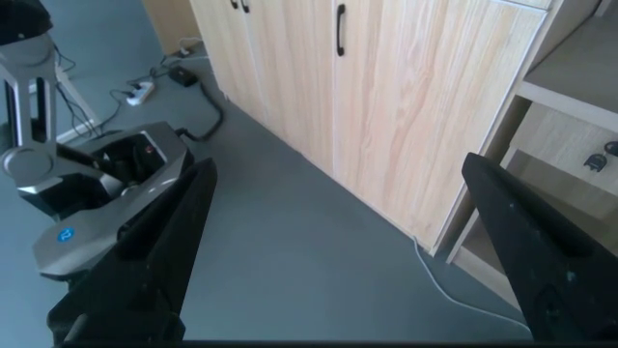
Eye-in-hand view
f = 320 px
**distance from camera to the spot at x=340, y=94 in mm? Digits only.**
915

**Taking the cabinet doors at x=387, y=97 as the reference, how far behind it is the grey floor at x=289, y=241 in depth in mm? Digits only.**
339

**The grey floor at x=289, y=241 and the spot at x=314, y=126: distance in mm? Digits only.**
417

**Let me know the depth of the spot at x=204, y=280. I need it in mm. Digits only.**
1071

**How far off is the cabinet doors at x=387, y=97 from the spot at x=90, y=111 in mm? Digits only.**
1371

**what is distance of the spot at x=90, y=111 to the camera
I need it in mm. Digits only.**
1438

